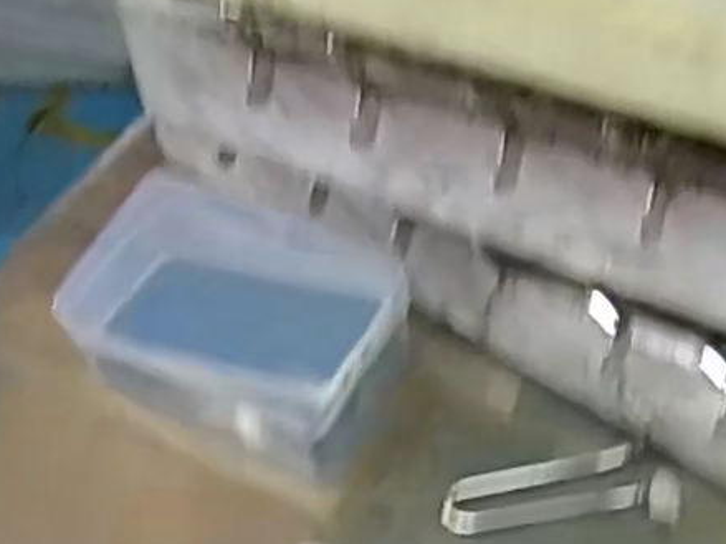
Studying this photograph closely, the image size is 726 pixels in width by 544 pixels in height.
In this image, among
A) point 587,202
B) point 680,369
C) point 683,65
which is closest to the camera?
point 683,65

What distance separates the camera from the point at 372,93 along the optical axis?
54.2cm

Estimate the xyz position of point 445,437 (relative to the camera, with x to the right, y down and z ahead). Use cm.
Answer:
(4.6, 9.3, 63.8)

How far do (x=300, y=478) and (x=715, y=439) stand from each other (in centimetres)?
22.6

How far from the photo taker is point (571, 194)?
0.52 m

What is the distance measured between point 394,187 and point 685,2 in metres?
0.23

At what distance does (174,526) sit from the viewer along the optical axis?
0.63 m

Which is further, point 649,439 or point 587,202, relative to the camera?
point 649,439

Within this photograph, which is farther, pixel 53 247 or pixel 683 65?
pixel 53 247

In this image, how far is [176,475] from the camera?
0.65 metres

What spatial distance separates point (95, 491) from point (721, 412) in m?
0.34

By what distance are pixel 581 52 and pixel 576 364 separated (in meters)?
0.27

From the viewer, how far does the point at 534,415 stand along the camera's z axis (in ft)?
2.15

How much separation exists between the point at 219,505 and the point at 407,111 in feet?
0.81

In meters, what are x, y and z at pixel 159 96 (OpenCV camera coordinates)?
(-0.112, -0.097, 0.637)

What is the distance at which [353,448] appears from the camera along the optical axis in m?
0.64

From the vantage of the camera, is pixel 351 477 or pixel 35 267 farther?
pixel 35 267

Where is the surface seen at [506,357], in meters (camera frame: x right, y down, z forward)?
(0.086, 0.051, 0.677)

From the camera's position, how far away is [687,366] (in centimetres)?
56.3

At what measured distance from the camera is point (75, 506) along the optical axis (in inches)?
25.36

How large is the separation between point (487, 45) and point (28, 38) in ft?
6.25

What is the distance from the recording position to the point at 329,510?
2.062 ft

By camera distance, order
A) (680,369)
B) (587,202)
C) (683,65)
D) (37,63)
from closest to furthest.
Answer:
(683,65) → (587,202) → (680,369) → (37,63)
